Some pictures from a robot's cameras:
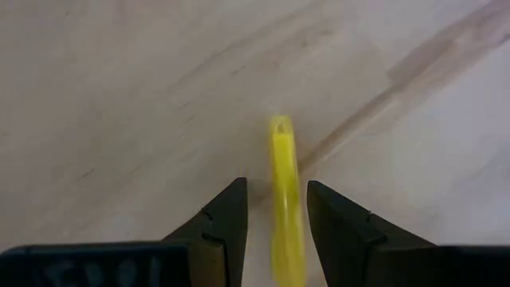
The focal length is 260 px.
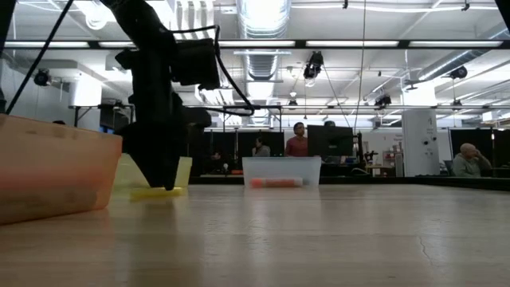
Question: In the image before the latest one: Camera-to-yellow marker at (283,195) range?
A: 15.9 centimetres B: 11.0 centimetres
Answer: B

